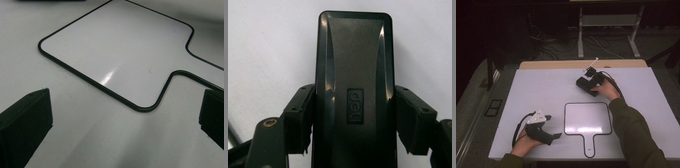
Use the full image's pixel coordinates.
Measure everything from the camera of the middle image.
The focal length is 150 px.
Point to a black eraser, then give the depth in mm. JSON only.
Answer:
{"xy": [353, 94], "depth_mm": 80}

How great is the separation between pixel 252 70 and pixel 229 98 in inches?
1.18

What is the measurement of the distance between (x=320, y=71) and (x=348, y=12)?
0.128 ft

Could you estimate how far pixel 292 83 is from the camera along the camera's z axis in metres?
0.133

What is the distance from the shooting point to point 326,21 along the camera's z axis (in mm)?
87

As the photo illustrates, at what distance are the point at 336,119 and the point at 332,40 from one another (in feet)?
0.142

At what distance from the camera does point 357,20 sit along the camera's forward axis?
8.7 cm

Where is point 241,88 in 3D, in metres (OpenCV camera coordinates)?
(-0.087, 0.004, 0.132)

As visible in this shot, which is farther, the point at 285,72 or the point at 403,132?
the point at 285,72

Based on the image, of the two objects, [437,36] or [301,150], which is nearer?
[301,150]

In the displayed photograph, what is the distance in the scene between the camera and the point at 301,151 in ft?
0.221

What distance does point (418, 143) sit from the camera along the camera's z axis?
0.067 metres

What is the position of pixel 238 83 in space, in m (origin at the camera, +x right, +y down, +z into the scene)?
(-0.091, 0.000, 0.133)

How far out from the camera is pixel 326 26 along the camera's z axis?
8.7cm

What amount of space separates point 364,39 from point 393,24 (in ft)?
0.261

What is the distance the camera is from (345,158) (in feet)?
0.246

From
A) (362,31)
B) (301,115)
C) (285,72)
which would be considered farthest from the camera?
(285,72)

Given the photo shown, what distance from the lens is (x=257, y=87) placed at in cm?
13.2
